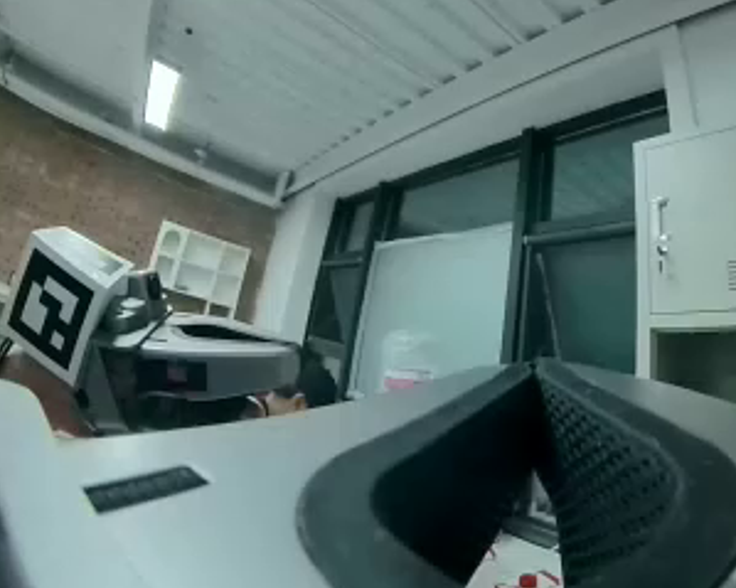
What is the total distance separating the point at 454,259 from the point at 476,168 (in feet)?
2.269

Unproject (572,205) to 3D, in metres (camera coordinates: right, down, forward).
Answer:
(1.094, -0.454, 1.797)

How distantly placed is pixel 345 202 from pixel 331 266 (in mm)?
734

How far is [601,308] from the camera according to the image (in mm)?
1546

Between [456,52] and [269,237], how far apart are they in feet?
11.573

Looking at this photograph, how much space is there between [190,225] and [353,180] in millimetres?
2126

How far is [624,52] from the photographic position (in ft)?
3.772

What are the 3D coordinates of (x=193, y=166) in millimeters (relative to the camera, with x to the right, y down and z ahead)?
(-2079, -1325, 4346)

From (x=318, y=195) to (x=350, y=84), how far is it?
5.776 feet

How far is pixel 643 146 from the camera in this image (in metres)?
0.694

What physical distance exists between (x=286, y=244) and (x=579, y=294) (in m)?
3.488

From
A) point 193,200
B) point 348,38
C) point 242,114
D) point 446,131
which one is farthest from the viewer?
point 193,200

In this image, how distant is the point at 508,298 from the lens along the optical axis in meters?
1.873

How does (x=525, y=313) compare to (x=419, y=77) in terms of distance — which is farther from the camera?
(x=419, y=77)

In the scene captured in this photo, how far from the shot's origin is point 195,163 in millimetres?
4358

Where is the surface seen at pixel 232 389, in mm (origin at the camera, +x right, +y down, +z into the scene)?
(-91, 64, 271)

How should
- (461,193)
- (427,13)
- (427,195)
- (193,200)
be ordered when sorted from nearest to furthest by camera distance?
1. (427,13)
2. (461,193)
3. (427,195)
4. (193,200)

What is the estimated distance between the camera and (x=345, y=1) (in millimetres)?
1739

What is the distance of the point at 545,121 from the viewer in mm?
1841

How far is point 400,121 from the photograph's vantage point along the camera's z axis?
2.691m

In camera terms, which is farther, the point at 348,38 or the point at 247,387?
the point at 348,38

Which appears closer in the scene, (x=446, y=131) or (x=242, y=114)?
(x=446, y=131)

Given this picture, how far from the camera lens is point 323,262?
163.41 inches
